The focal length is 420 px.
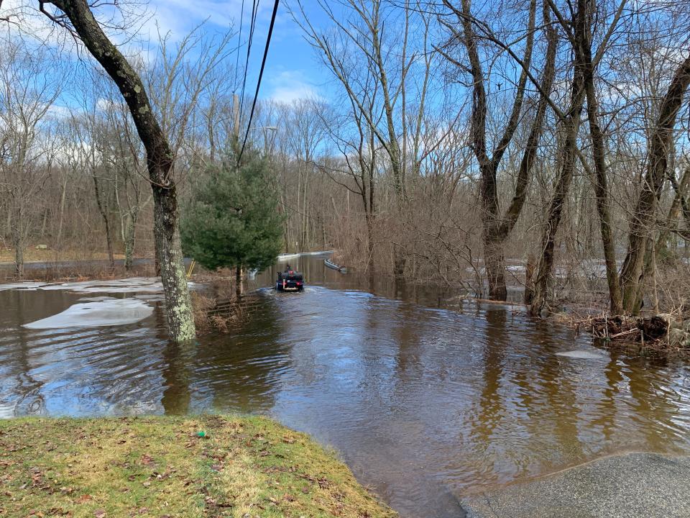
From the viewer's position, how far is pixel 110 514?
2.95 metres

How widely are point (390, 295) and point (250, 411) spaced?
13.0m

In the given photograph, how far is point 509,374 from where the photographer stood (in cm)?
810

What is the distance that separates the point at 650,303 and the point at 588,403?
945 centimetres

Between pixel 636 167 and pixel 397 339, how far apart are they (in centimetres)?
735

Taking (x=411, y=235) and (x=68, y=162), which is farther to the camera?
(x=68, y=162)

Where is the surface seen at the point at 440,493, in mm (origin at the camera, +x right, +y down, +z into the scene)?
(948, 2311, 4176)

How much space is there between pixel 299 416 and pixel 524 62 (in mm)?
11462

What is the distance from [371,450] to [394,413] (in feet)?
4.00

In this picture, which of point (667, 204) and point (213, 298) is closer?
point (667, 204)

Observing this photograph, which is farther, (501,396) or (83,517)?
(501,396)

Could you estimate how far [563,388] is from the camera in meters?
7.32

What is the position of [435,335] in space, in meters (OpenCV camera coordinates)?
(2.40, 2.03, 11.23)

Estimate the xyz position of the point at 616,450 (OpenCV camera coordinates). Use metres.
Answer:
(3.20, 2.25, 4.99)

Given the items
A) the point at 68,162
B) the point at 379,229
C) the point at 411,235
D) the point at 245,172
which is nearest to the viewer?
the point at 245,172

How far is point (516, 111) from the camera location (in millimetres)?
14039

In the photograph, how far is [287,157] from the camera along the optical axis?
5772 centimetres

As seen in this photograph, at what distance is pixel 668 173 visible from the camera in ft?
33.3

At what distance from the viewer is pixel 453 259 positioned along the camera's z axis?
17766 mm

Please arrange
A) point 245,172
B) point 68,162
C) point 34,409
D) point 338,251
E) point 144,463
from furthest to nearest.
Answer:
point 68,162, point 338,251, point 245,172, point 34,409, point 144,463

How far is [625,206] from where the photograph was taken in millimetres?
10117

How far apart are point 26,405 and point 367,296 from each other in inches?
517

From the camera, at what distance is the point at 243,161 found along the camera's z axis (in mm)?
15812
